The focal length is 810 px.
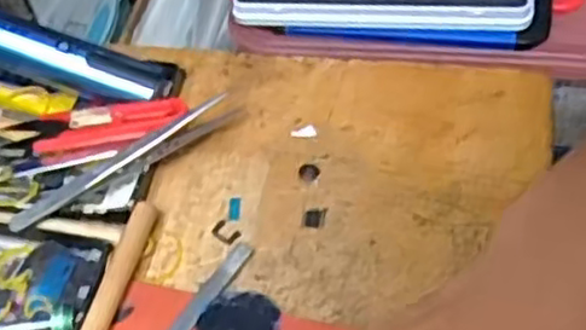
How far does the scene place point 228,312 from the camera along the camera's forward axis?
0.363 metres

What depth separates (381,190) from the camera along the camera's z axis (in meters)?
0.406

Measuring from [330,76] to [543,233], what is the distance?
0.769ft

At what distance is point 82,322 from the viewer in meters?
0.358

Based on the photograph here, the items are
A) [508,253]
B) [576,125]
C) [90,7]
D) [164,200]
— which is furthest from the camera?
[90,7]

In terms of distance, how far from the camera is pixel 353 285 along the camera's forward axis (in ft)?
1.228

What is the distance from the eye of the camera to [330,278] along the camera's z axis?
14.90 inches

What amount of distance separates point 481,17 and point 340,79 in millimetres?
98

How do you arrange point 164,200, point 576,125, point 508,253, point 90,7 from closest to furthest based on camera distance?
point 508,253 → point 164,200 → point 576,125 → point 90,7

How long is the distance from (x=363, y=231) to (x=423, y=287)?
0.135ft

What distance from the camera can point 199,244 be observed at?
396 millimetres

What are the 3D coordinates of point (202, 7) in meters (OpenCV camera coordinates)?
(-0.070, -0.121, 0.621)

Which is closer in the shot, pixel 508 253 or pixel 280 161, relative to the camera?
pixel 508 253

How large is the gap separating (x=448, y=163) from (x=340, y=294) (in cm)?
9.2

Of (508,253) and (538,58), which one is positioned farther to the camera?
(538,58)

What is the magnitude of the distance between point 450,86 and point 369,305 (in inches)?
5.50

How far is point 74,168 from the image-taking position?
16.39 inches

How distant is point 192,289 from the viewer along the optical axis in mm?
380

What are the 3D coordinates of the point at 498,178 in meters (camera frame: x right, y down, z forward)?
(0.101, 0.007, 0.405)

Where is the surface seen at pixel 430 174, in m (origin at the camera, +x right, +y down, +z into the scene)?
(0.069, 0.005, 0.410)

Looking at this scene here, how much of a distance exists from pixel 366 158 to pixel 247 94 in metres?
0.080

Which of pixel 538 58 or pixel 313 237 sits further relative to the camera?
pixel 538 58

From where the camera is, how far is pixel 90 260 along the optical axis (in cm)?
39.0
